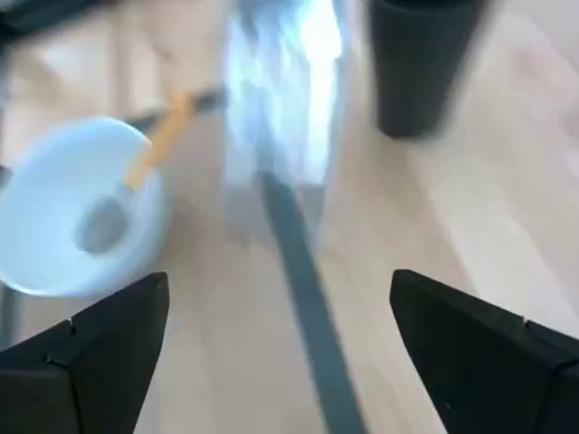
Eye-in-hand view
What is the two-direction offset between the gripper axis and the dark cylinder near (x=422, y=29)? 9.1 centimeters to the right, then 7.9 centimeters up
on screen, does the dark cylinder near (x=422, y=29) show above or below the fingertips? Above
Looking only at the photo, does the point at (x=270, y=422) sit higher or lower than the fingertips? Lower
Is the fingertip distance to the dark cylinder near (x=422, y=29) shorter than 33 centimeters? Yep
